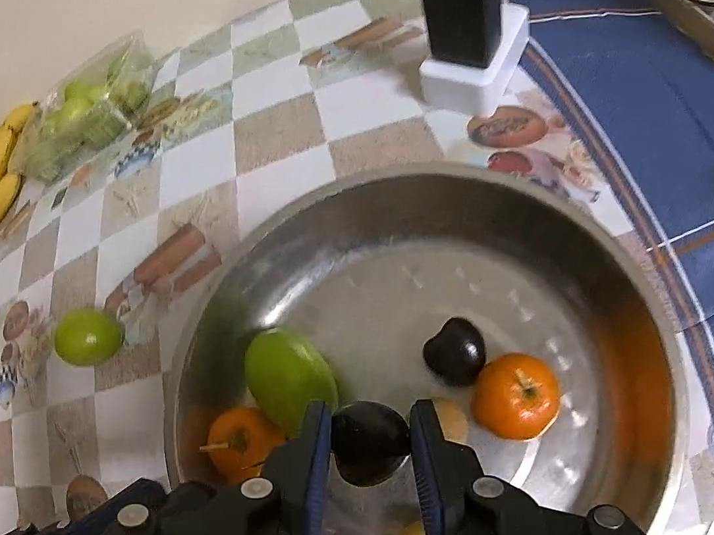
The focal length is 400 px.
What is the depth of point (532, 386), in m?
0.145
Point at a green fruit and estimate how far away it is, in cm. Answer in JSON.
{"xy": [285, 372], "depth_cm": 16.7}
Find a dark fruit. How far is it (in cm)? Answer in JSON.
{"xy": [453, 354], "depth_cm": 16.5}
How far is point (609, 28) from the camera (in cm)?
23.7
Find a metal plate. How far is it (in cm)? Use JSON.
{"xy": [369, 262], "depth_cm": 20.8}
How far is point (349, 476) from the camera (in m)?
0.120
